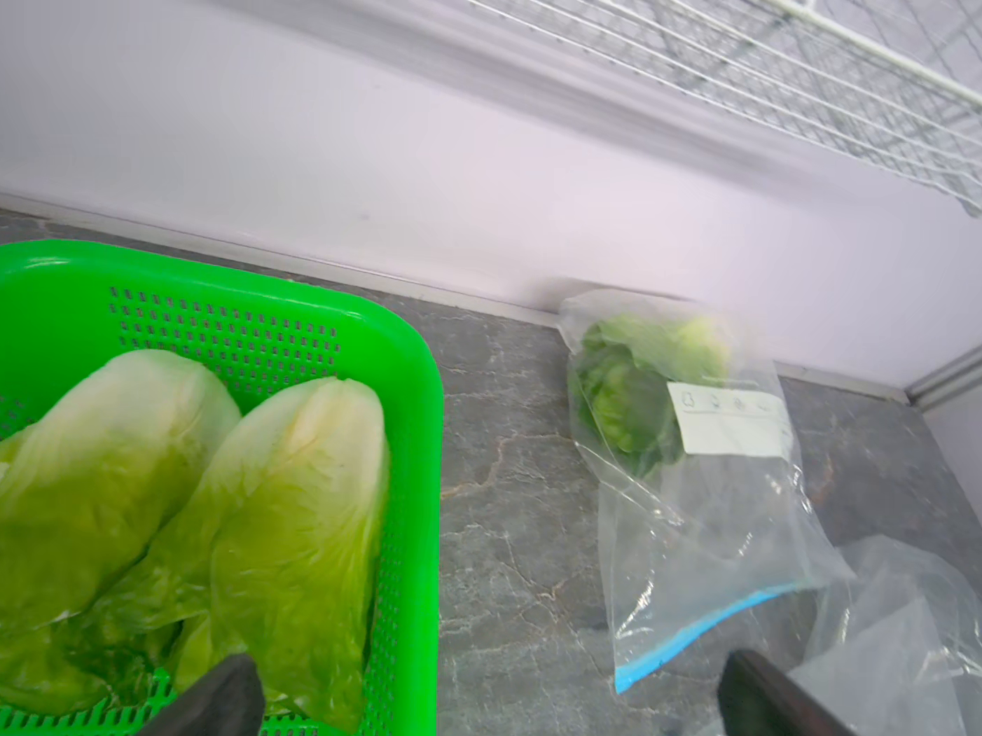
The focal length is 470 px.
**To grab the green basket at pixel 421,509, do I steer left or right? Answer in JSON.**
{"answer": "left"}

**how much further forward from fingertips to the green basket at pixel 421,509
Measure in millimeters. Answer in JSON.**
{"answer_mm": 146}

